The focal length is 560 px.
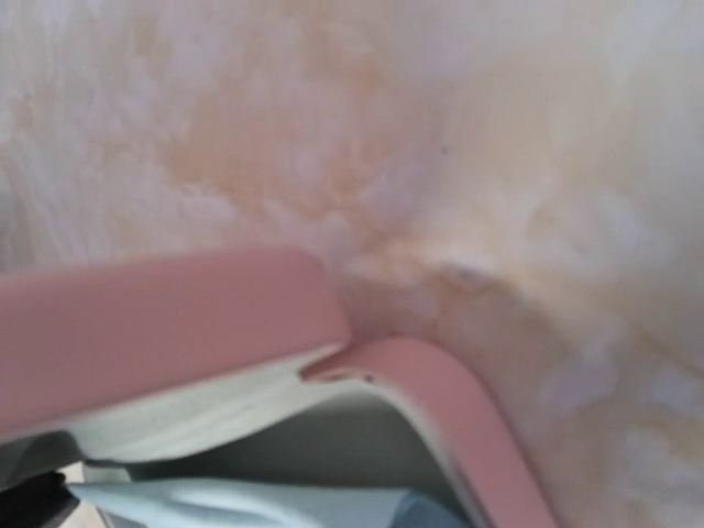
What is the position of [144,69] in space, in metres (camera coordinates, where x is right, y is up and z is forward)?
(-0.044, 0.043, 0.115)

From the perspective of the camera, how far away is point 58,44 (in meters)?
0.136

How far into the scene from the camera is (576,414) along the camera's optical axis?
0.256ft

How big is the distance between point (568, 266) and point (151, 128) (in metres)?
0.093

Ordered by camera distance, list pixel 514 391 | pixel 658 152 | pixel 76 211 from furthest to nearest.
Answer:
pixel 76 211, pixel 514 391, pixel 658 152

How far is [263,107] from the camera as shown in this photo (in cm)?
9.8

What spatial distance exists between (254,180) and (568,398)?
67 mm

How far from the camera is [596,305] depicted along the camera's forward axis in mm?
72

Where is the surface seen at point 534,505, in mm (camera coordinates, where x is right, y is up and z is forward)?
(29, -38, 81)

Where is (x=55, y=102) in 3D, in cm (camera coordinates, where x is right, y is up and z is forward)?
(-8.2, 4.6, 14.5)

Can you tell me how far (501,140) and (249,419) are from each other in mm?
67

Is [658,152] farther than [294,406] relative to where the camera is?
No

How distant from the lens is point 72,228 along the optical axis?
15.9 cm

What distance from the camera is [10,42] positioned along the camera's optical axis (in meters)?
0.154

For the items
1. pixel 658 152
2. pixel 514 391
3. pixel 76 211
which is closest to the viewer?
pixel 658 152

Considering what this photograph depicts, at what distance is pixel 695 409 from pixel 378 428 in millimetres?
51

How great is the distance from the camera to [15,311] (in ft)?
0.149

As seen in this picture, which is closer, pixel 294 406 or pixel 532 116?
pixel 532 116

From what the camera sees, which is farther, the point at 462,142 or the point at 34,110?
the point at 34,110

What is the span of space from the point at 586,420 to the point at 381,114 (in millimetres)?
55

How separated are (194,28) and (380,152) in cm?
4.8

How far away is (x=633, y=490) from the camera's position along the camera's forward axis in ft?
0.248

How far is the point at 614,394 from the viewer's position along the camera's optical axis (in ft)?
0.241
